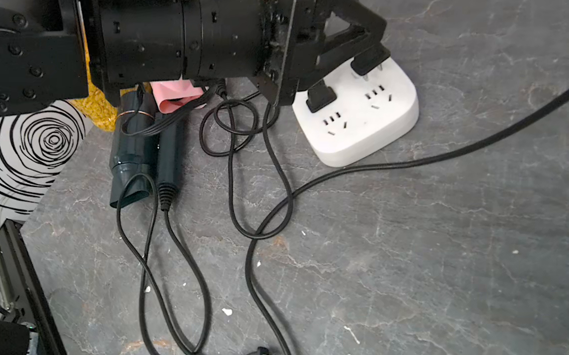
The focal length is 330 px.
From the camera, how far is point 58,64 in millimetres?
155

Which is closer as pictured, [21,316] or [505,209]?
[505,209]

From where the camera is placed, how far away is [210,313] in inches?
12.96

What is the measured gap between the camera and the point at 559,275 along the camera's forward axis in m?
0.258

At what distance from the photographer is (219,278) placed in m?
0.344

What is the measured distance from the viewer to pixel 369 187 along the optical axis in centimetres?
33.1

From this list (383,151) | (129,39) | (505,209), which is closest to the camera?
(129,39)

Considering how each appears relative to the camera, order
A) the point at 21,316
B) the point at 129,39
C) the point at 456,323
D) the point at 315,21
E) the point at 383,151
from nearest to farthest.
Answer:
the point at 129,39 → the point at 315,21 → the point at 456,323 → the point at 383,151 → the point at 21,316

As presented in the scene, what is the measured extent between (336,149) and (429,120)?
84mm

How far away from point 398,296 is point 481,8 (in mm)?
267

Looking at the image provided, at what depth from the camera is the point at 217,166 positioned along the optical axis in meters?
0.415

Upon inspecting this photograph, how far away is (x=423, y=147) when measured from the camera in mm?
330

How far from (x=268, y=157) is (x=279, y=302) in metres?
0.153

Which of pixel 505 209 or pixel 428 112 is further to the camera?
pixel 428 112

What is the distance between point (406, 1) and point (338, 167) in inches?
7.71

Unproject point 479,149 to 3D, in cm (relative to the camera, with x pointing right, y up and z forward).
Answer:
(15.0, 2.0, 31.2)

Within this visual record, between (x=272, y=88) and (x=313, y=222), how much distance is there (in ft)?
0.482

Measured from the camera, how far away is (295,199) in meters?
0.353

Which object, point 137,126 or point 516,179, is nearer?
point 516,179

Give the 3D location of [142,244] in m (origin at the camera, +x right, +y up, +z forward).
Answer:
(-0.187, -0.083, 0.406)

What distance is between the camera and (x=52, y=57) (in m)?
0.151

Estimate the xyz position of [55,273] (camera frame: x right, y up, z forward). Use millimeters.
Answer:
(-356, -140, 449)

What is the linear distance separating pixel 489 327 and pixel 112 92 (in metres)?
0.289
